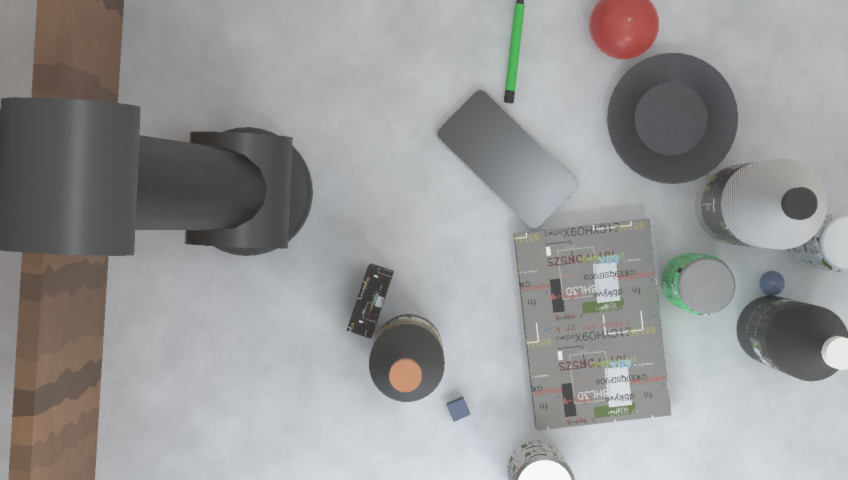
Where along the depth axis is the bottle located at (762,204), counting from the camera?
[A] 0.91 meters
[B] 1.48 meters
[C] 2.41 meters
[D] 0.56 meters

B

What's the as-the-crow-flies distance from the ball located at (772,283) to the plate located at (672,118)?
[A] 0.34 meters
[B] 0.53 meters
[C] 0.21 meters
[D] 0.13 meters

C

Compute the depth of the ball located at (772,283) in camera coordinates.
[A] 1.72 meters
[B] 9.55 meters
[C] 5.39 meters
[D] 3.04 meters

A

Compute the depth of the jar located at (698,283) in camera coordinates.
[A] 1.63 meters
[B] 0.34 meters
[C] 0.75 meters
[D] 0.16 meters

A

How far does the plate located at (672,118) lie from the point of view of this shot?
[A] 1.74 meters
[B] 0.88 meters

A

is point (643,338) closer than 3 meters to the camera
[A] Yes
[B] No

A

